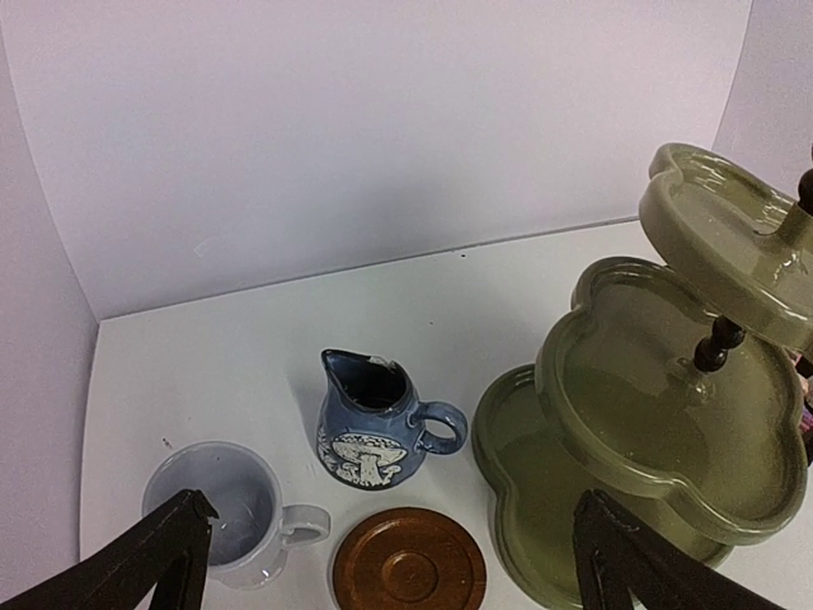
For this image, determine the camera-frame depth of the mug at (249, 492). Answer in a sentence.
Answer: Its depth is about 259 millimetres.
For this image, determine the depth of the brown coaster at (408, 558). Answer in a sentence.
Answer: Its depth is about 278 millimetres.
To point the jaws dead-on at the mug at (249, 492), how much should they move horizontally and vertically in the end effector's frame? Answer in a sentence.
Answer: You'd move 96 millimetres left and 140 millimetres down.
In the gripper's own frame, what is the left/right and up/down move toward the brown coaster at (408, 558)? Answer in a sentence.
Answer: It's 11 millimetres right and 203 millimetres down.
